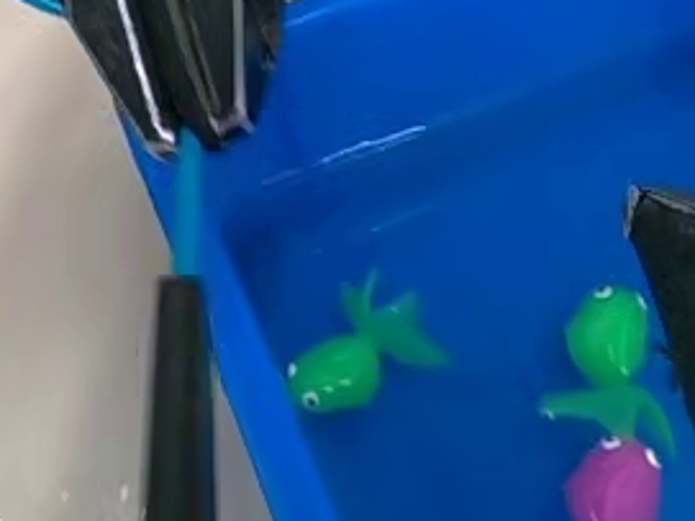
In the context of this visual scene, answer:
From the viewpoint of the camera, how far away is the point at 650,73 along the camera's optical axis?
30.3cm

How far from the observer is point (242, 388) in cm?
19.1

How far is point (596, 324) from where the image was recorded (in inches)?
9.67

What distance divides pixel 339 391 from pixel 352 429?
0.035 feet

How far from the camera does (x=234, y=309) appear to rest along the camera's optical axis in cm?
19.9

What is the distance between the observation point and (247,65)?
11.4 centimetres

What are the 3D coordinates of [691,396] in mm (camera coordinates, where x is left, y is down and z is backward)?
(-30, 12, -94)

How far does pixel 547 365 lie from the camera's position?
0.823ft

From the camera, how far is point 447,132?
0.295 m

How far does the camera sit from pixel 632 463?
0.226 metres

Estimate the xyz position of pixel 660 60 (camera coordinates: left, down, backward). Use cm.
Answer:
(-9.2, -6.0, -30.4)

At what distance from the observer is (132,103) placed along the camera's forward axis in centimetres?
11.5

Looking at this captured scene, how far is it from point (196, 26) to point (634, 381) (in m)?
0.164

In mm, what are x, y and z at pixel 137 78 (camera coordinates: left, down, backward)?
(25, -21, -114)
